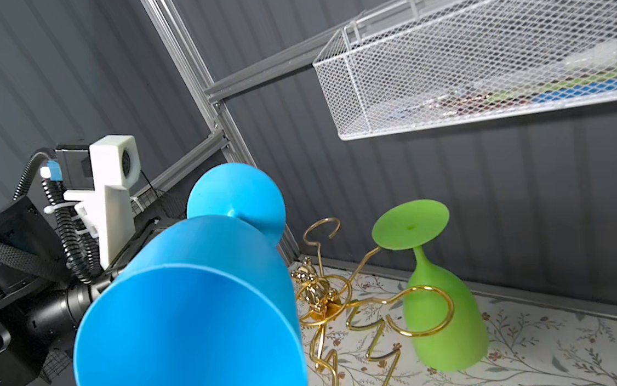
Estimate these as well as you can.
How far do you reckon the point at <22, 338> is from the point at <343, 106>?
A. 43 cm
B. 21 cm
A

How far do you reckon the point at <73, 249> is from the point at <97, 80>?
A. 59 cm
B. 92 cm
A

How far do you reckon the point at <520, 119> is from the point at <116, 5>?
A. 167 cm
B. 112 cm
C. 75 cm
C

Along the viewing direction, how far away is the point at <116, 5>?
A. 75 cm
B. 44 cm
A

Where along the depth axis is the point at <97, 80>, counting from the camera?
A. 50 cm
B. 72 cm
B

